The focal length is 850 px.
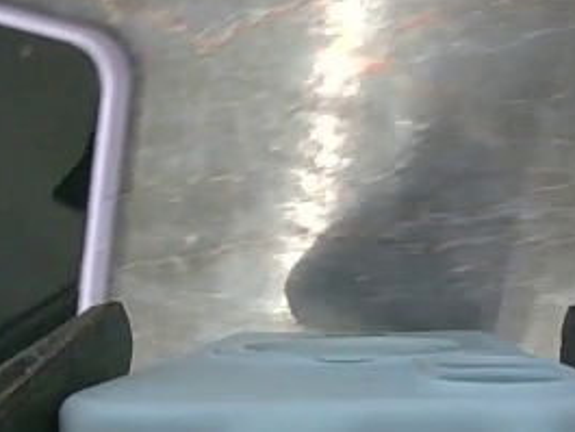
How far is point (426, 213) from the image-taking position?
0.24 metres

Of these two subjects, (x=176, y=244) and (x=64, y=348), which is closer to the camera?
(x=64, y=348)

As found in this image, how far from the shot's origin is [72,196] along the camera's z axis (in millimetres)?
263

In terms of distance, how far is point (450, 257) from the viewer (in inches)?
9.44

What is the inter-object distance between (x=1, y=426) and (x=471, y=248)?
0.16 meters

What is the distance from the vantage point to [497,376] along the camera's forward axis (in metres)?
0.12

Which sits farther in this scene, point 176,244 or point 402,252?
point 176,244

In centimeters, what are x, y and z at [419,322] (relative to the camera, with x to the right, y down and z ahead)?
(3.9, 3.1, 24.8)

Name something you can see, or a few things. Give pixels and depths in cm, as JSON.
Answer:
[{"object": "light-blue phone", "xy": [341, 417], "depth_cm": 9.9}]

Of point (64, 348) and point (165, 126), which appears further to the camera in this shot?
point (165, 126)

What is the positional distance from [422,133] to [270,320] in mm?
77

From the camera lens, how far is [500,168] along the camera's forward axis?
0.746ft

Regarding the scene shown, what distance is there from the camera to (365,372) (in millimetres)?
135

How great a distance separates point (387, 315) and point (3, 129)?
0.424ft

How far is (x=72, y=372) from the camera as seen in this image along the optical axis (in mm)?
119

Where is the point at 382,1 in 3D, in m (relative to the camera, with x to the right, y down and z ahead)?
(0.026, -0.058, 0.226)

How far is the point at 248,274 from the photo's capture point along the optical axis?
0.863 ft

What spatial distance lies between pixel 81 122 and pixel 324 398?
0.17 meters
